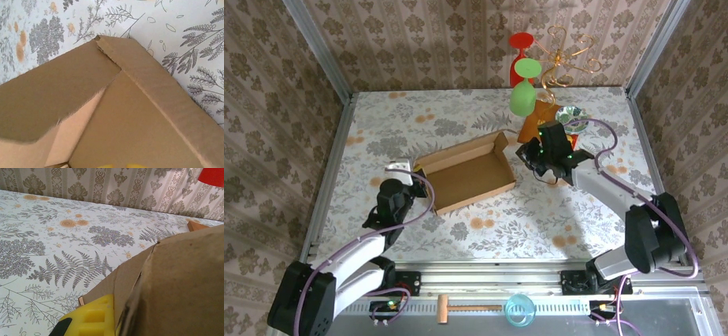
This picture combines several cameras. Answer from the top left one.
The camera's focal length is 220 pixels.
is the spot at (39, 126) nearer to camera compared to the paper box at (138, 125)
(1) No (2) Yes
(2)
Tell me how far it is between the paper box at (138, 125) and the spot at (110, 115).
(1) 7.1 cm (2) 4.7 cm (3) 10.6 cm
(2)
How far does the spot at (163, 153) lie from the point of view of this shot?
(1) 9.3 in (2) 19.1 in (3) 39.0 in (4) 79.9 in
(1)
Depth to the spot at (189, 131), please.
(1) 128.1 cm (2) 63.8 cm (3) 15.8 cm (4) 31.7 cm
(3)
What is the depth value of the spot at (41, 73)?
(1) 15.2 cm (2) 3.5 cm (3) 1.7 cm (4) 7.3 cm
(1)
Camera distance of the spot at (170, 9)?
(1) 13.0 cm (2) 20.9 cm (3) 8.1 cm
(2)
